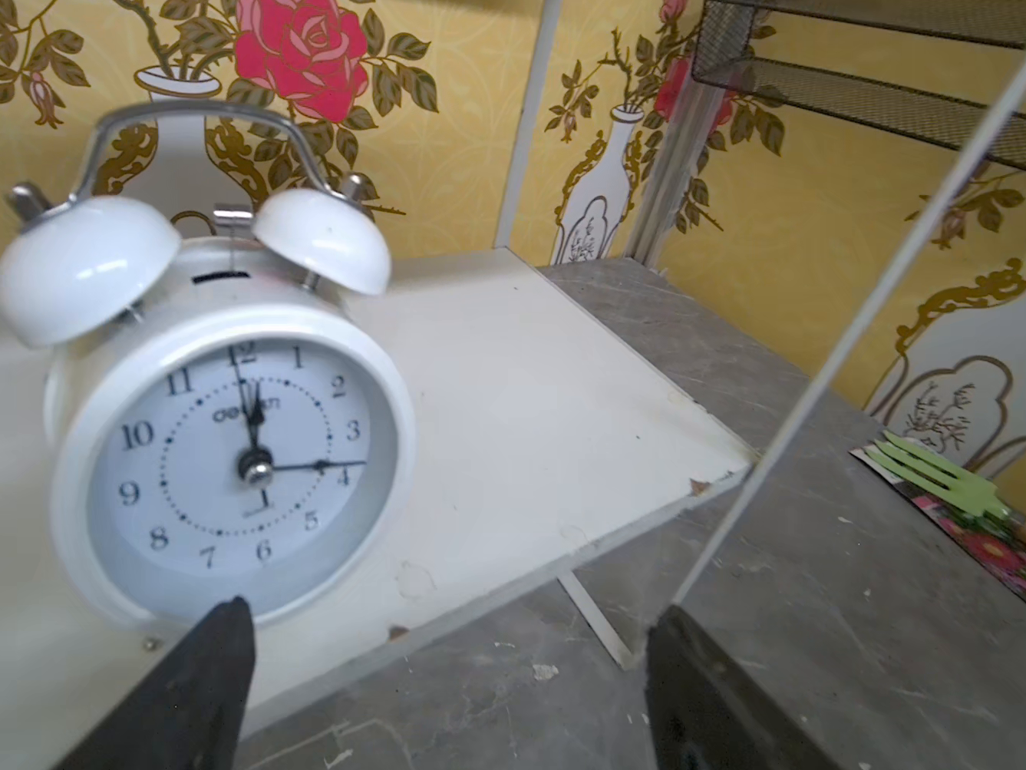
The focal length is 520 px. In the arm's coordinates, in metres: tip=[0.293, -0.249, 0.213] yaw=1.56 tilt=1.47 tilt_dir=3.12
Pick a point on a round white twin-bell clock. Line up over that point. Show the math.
Round white twin-bell clock: pixel (232, 410)
Spot straight below the gripper: (407, 747)
Error right in the picture ≈ -0.047 m
Error up in the picture ≈ 0.032 m
Picture right, in the arm's axes = (cos(yaw), sin(yaw)) = (cos(1.56), sin(1.56)) = (0.011, 1.000)
Picture up, in the arm's axes = (-sin(yaw), cos(yaw)) = (-1.000, 0.011)
Move = error right × picture right + error up × picture up = -0.047 × (0.011, 1.000) + 0.032 × (-1.000, 0.011) = (-0.033, -0.047) m
Target = tip + move = (0.293, -0.249) + (-0.033, -0.047) = (0.260, -0.296) m
Distance to move = √((-0.033)² + (-0.047)²) = 0.057 m
Lined up to begin with (within 0.02 m)? 0.057 ≥ 0.02, so no
